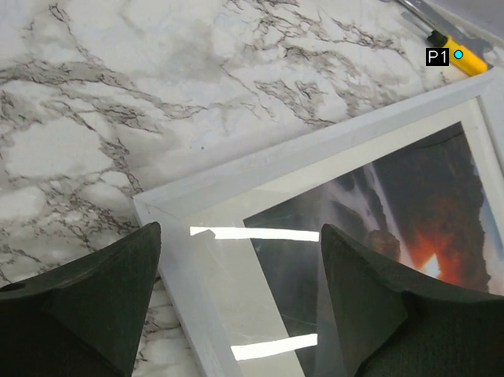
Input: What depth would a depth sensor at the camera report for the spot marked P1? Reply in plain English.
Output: I'd estimate 368 mm.
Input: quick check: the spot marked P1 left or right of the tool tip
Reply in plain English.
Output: From what I can see, right.
